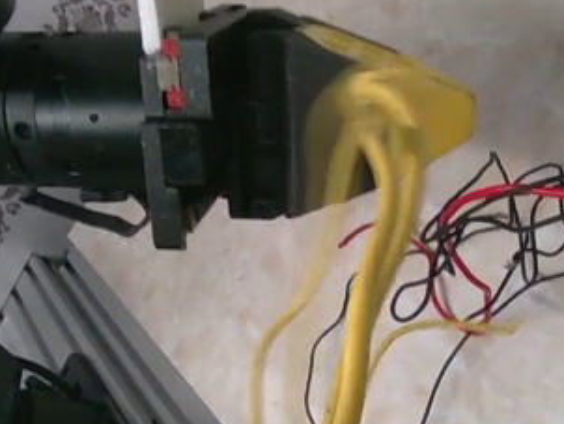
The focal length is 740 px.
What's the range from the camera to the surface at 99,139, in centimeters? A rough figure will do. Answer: 24 cm
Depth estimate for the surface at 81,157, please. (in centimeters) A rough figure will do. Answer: 24 cm
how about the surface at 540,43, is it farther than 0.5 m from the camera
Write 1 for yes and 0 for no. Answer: 0
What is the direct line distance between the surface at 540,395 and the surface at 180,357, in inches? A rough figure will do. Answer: 11 in
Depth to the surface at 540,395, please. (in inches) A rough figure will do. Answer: 12 in
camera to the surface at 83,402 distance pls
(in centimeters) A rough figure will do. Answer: 53 cm
